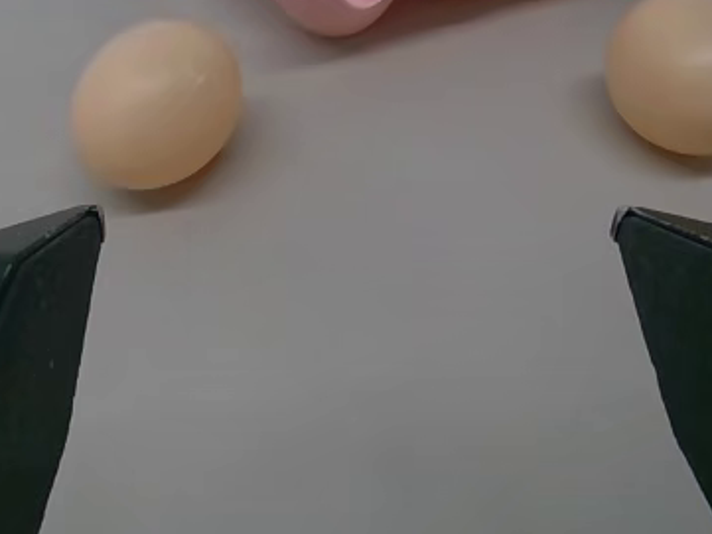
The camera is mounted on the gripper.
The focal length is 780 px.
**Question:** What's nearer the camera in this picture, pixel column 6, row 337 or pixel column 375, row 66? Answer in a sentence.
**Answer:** When pixel column 6, row 337 and pixel column 375, row 66 are compared by distance to the camera, the closer is pixel column 6, row 337.

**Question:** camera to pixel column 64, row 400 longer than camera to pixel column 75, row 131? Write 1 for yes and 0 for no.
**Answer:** 0

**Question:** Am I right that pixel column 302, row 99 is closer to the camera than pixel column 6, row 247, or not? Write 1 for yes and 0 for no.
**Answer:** 0

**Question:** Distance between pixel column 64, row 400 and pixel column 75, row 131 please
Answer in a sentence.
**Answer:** Pixel column 75, row 131 lies at a distance from pixel column 64, row 400 of about 11.7 cm.

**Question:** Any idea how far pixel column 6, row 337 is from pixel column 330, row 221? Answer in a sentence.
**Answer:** The estimated distance from pixel column 330, row 221 to pixel column 6, row 337 is 13.1 cm.

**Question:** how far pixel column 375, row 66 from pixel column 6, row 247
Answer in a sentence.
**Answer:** Measured point to point, pixel column 375, row 66 and pixel column 6, row 247 are 17.7 cm apart.

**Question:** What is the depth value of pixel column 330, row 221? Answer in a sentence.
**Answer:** Pixel column 330, row 221 appears at a camera distance of 19.5 cm.

